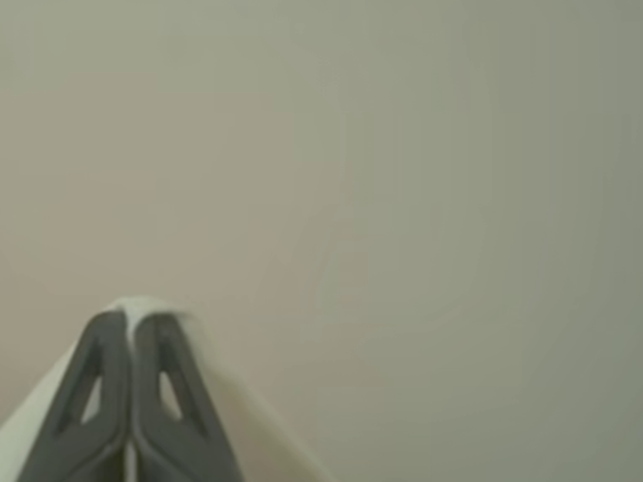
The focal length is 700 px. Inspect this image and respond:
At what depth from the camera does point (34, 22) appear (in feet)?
1.15

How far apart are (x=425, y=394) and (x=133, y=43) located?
0.24m

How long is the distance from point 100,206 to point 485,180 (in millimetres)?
197

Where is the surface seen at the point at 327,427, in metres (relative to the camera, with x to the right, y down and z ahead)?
(0.003, 0.107, 0.408)

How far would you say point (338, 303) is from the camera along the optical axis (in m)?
0.39

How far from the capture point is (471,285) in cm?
38.7

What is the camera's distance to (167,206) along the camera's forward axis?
374mm

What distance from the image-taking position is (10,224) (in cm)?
37.5

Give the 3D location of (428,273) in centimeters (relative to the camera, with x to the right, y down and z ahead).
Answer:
(5.3, 1.7, 38.6)

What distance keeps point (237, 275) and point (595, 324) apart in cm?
18.4

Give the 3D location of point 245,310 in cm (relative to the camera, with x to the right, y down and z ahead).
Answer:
(-4.1, 3.8, 38.9)

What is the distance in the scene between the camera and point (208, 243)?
37.9 centimetres

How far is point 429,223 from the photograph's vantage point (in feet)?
1.24

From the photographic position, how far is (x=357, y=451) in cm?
41.2

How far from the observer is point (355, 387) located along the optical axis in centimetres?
40.1

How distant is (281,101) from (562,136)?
0.436 feet

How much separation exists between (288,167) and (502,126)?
0.334 feet

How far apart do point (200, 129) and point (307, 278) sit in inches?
3.83
